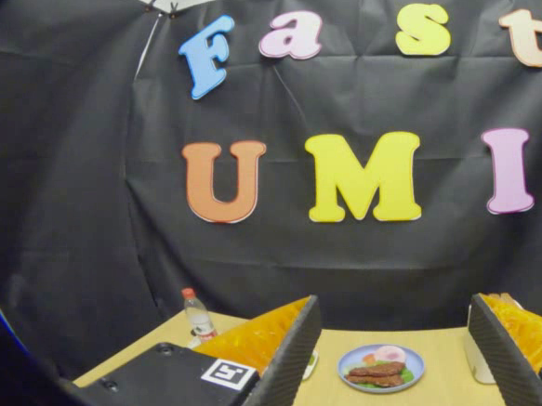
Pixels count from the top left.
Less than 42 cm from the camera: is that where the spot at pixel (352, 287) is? nope
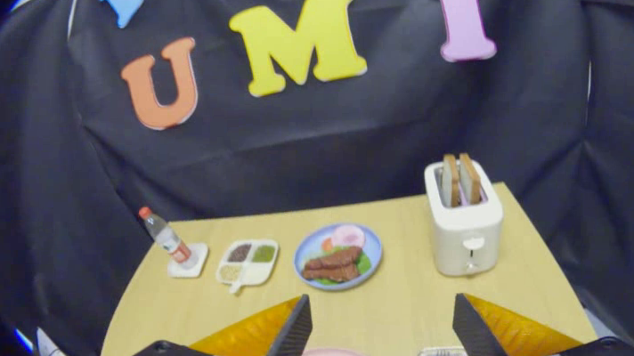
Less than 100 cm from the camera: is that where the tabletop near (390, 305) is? yep
